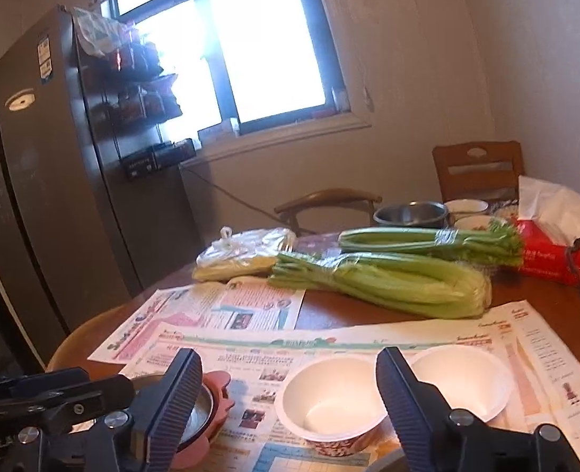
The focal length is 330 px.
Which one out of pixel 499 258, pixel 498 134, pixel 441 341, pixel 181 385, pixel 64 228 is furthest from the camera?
pixel 498 134

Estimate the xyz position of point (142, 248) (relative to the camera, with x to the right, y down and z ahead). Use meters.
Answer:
(-0.550, 0.039, 1.126)

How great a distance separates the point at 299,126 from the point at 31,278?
138.3 cm

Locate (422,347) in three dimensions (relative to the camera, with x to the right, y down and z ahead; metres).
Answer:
(0.166, 0.135, 0.363)

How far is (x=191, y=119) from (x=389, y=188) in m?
1.035

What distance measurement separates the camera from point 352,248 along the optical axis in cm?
67.4

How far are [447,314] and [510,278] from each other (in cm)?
16.5

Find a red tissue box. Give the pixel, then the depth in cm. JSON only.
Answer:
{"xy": [554, 258], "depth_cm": 38.1}

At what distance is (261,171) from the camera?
59.34 inches

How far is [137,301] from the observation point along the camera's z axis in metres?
0.695

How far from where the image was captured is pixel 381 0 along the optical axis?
1175 mm

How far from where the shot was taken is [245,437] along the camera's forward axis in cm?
28.9

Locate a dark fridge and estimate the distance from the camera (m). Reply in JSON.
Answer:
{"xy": [46, 173], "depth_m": 0.908}

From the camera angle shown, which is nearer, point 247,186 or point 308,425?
point 308,425

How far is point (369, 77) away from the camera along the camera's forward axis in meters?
1.312

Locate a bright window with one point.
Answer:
(237, 51)

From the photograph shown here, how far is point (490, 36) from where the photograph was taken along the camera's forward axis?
1032 mm

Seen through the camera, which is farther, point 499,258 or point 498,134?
point 498,134

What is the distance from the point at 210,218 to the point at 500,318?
4.681ft

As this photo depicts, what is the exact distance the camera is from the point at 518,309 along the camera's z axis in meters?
0.371
